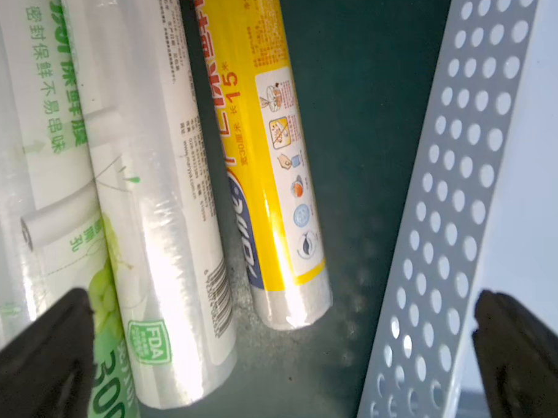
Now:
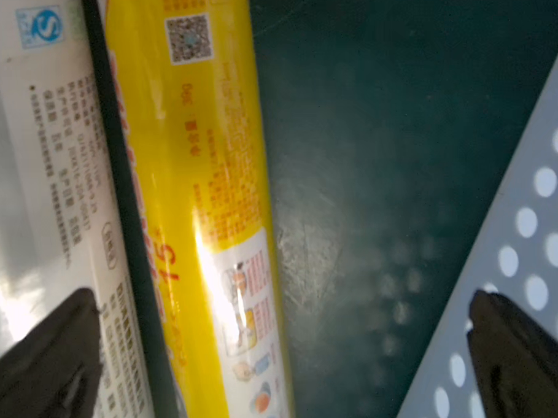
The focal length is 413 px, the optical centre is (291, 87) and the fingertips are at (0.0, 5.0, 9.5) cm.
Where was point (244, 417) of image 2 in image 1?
[287, 197]
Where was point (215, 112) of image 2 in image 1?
out of view
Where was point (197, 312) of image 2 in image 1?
[253, 115]
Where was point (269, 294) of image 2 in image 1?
[295, 113]
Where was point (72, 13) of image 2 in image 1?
out of view
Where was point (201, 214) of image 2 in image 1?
[252, 46]
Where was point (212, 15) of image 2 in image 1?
out of view
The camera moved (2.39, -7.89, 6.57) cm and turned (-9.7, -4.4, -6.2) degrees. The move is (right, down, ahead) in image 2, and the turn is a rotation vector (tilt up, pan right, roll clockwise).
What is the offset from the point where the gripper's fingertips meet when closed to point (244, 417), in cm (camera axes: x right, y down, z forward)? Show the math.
Match in image 1: (287, 197)
Lens distortion: small
Without the rotation = (287, 197) rotated by (9.7, 4.4, 6.2) degrees = (311, 126)
Parallax in y = 126 − 417 = -291 px
Pixels from centre = 126 − 87 = 39 px
Depth = (focal length × move down − pixels from centre × move ahead) ÷ parallax = (413 × (-7.89) − 39 × 6.57) ÷ (-291) = (-3258.57 − 256.23) ÷ (-291) = -3514.8 ÷ (-291) = 12.1 cm
Right of the camera ≈ -1.4 cm
Down from the camera ≈ 9.1 cm
From the fingertips = (right, down, depth) − fingertips = (-1.4, 9.1, 12.1) − (0.0, 5.0, 9.5) = (-1.4, 4.1, 2.6) cm
Would closing now pinch that exact spot? no
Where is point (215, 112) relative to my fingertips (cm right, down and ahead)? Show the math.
Match in image 1: out of view, so can't triangulate
Estimated depth ≈ 10.6 cm
Right of the camera = (x − centre x) × depth ÷ focal length = (215 − 291) × 10.6 ÷ 413 = -2.0 cm
Down from the camera = (y − centre y) × depth ÷ focal length = (112 − 87) × 10.6 ÷ 413 = 0.6 cm
From the fingertips = (right, down, depth) − fingertips = (-2.0, 0.6, 10.6) − (0.0, 5.0, 9.5) = (-2.0, -4.4, 1.1) cm
Would closing now pinch that exact spot? no
